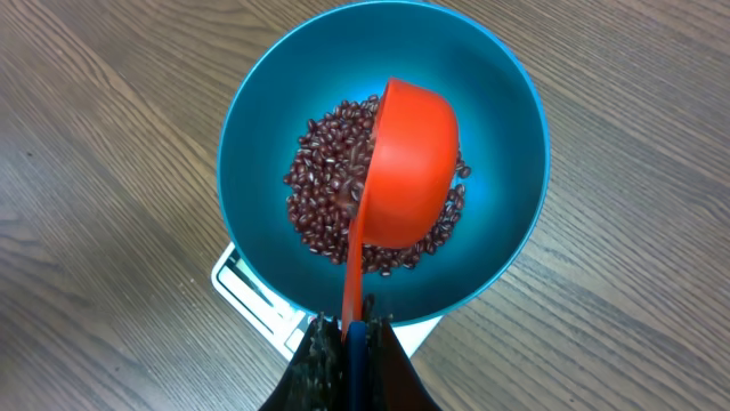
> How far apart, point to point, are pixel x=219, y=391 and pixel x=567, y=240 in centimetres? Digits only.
28.2
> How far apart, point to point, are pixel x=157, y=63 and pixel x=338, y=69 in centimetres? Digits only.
20.9
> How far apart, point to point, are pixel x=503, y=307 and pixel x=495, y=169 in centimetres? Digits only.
10.4
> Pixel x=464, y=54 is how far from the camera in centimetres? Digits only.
19.8
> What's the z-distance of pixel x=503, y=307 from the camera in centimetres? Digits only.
25.7
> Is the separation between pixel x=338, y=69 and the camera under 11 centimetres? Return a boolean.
false
